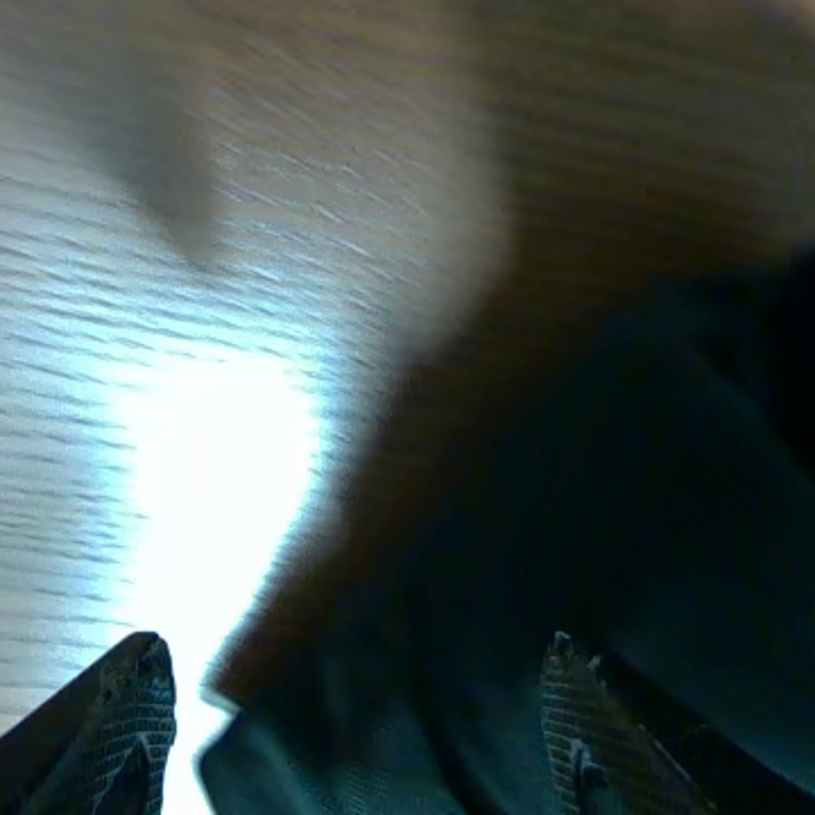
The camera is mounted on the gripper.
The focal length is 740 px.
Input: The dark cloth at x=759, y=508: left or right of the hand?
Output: right
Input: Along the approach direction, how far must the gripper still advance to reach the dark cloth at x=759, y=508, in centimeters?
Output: approximately 4.1 cm
